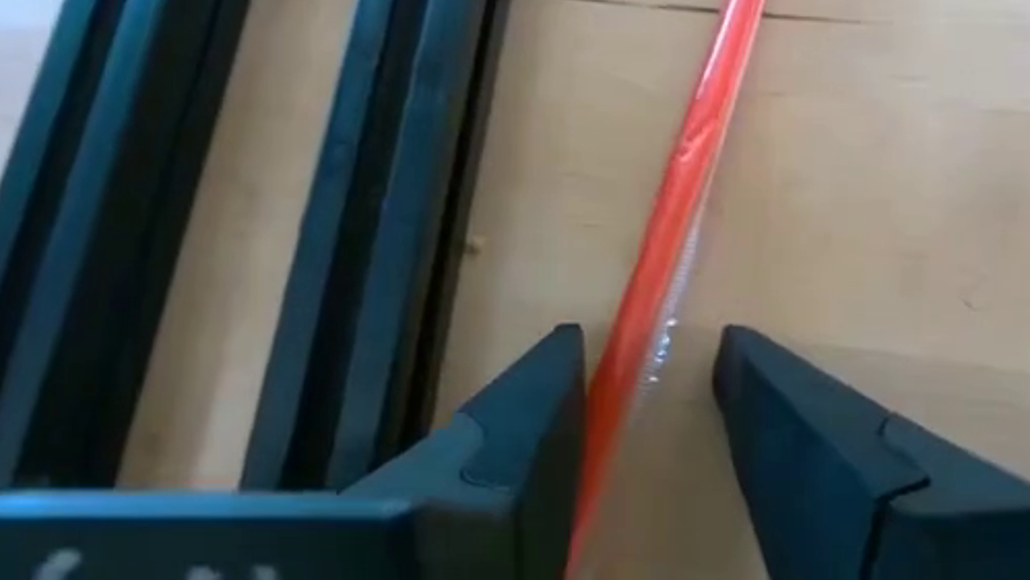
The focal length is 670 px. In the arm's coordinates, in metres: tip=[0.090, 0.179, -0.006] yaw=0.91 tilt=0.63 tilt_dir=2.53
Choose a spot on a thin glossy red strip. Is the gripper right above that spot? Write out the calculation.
Thin glossy red strip: at (709, 95)
Spot straight below the gripper: (667, 363)
Gap right in the image ≈ 0.008 m
Gap up in the image ≈ 0.047 m
Image right, in the arm's axes = (cos(yaw), sin(yaw)) = (cos(0.91), sin(0.91)) = (0.614, 0.790)
Image up, in the arm's axes = (-sin(yaw), cos(yaw)) = (-0.790, 0.614)
Move = gap right × image right + gap up × image up = 0.008 × (0.614, 0.790) + 0.047 × (-0.790, 0.614) = (-0.032, 0.035) m
Target = tip + move = (0.090, 0.179) + (-0.032, 0.035) = (0.058, 0.214) m
Distance to move = √((-0.032)² + 0.035²) = 0.047 m
Lined up (within 0.02 m)? 0.047 ≥ 0.02, so no
